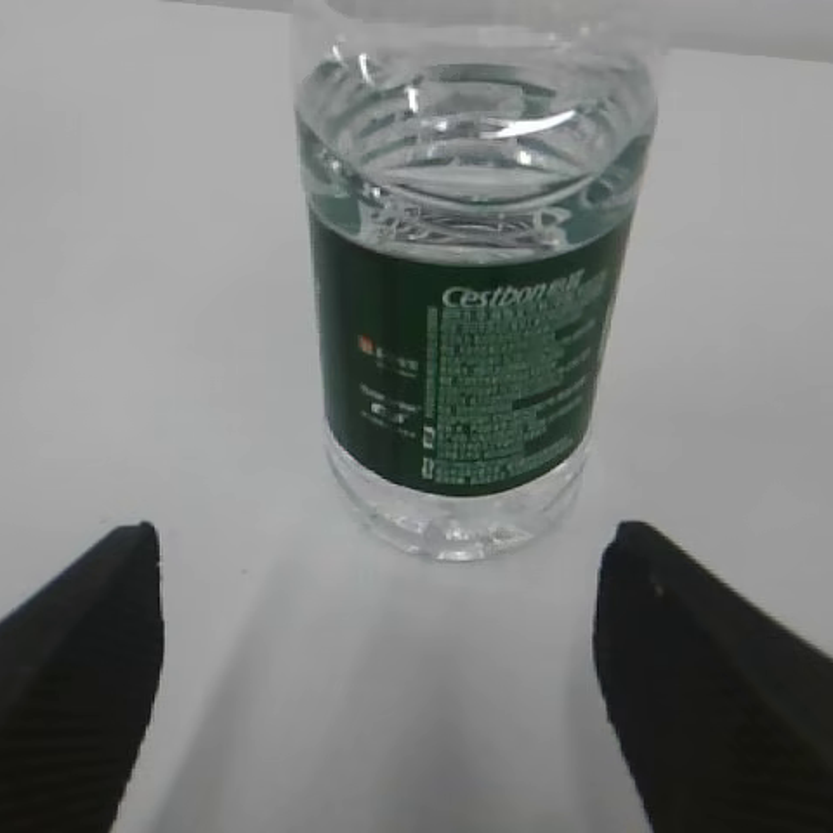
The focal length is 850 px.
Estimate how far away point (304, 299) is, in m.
0.260
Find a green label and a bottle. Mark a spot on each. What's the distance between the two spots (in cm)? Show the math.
Green label: at (459, 368), depth ~ 14.6 cm
Bottle: at (474, 131), depth ~ 12.8 cm
Offset across the image ~ 3.5 cm
Depth offset = 14.6 - 12.8 = 1.8 cm
Total distance = sqrt(offset across the image**2 + depth offset**2) = sqrt(3.5**2 + 1.8**2) = 3.9 cm
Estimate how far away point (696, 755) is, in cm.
9.0
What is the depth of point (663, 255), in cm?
27.4
